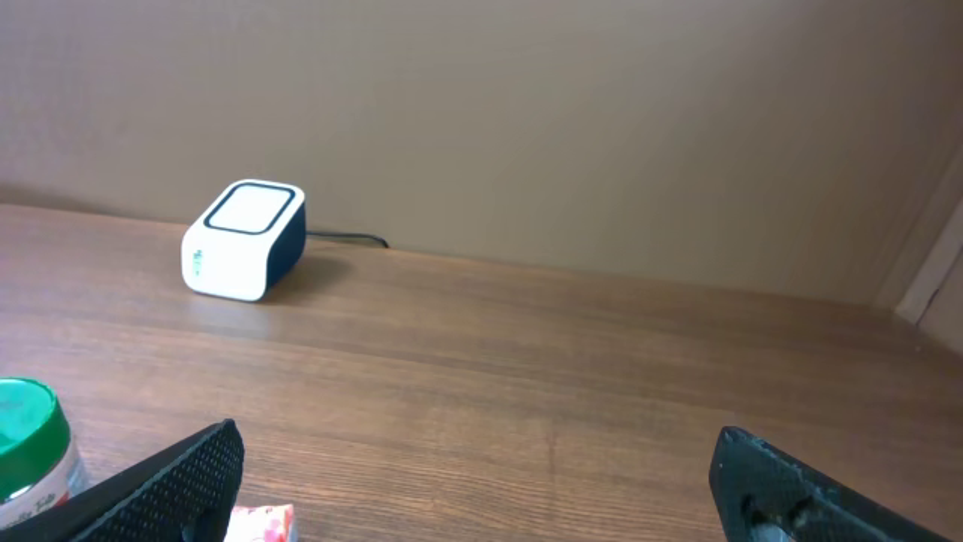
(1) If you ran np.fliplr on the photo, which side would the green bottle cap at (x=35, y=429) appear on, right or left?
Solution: right
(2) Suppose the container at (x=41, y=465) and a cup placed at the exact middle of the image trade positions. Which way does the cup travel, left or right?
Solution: left
